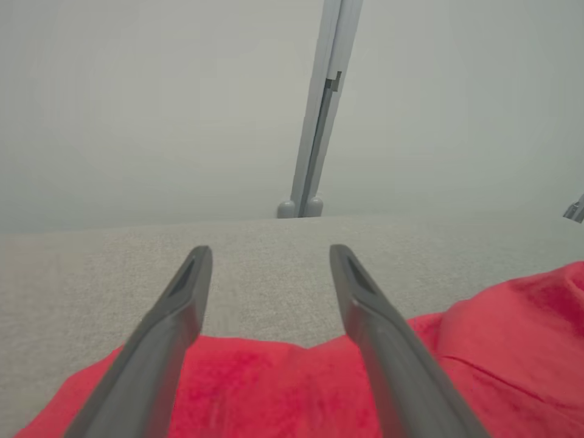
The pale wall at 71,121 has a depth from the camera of 45 cm.
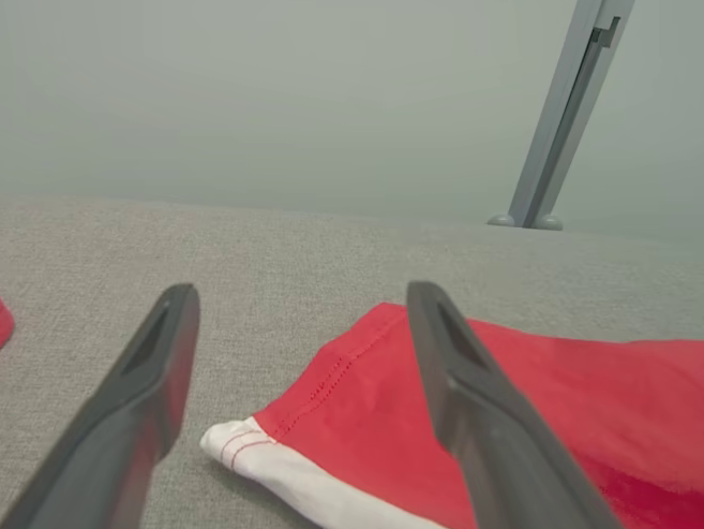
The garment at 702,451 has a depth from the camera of 21 cm.
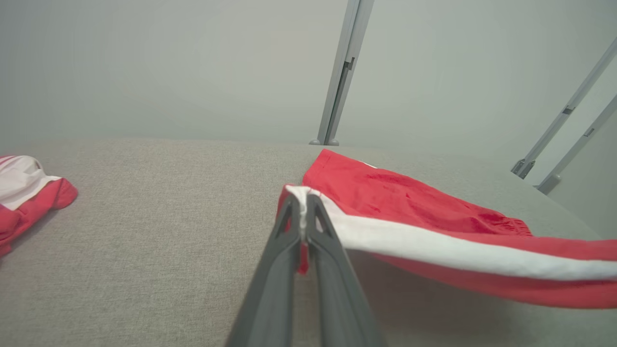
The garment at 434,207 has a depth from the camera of 34 cm.
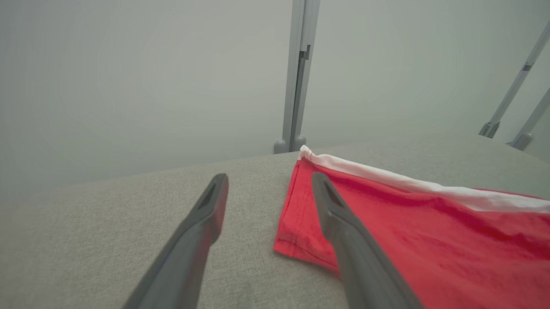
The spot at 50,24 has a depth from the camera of 35 cm.
